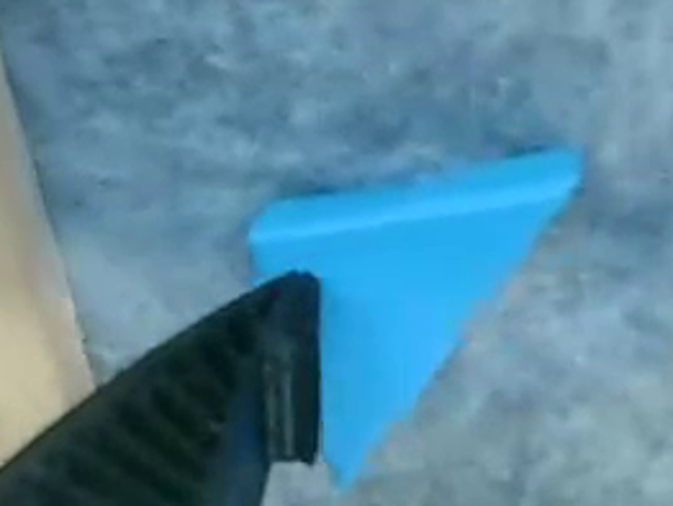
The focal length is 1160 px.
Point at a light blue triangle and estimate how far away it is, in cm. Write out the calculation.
Location: (409, 258)
Opposite edges: (300, 198), (464, 322)
Apparent span = √((464 − 300)² + (322 − 198)²) = 206 px
Real span ≈ 2.0 cm
Depth = focal length × real span ÷ apparent span = 1160 × 2.0 ÷ 206 = 11.3 cm
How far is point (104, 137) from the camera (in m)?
0.118
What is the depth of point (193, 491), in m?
0.091
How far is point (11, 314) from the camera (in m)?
0.118
